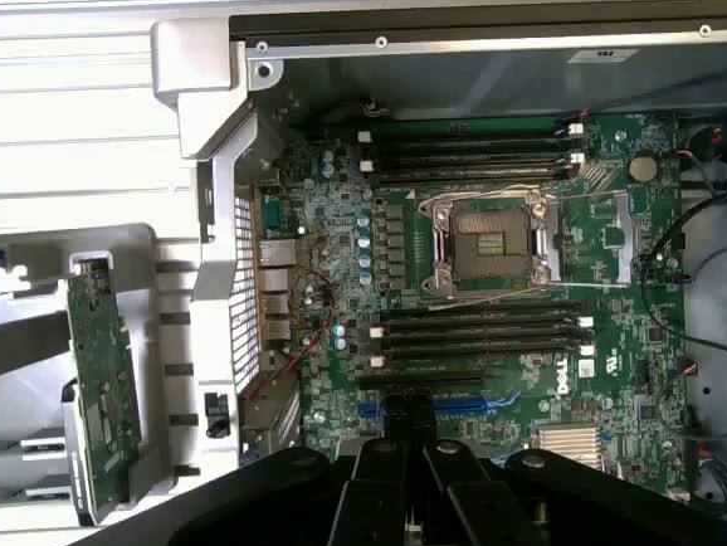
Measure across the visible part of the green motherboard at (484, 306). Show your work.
Actual span ≈ 25.5 cm
Endpoints: (293, 311), (640, 303)
Span in pixels = sqrt((640 - 293)^2 + (311 - 303)^2) = 347 px
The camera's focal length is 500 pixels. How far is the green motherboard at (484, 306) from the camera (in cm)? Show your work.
Distance from the camera = focal length * actual span / span in pixels = 500 * 25.5 / 347 = 36.7 cm
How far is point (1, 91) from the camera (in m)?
0.372
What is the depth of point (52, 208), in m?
0.375
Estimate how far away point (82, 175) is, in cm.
37.4
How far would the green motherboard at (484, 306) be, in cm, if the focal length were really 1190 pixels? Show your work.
Distance from the camera = focal length * actual span / span in pixels = 1190 * 25.5 / 347 = 87.4 cm
